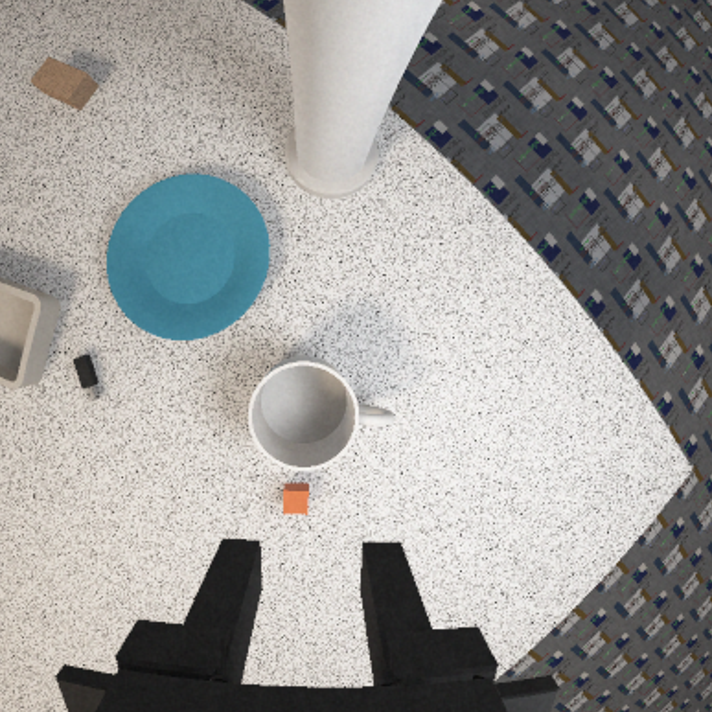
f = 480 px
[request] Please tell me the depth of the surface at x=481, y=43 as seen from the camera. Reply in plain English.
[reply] From the lens, the surface at x=481, y=43 is about 115.0 centimetres away.
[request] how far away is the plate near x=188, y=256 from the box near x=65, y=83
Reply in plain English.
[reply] The box near x=65, y=83 and the plate near x=188, y=256 are 24.4 centimetres apart.
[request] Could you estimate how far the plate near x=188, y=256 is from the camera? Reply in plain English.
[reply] The plate near x=188, y=256 sits 43.4 centimetres from the camera.
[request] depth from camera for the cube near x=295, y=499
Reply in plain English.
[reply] The cube near x=295, y=499 has a depth from the camera of 43.9 centimetres.
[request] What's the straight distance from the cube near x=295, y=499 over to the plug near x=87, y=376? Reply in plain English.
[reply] The estimated distance from the plug near x=87, y=376 to the cube near x=295, y=499 is 24.2 centimetres.
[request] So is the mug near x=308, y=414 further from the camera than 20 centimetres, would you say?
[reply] yes
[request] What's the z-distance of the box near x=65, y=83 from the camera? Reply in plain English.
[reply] The distance from the camera to the box near x=65, y=83 is 37.6 centimetres.
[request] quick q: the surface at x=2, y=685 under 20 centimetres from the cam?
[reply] no
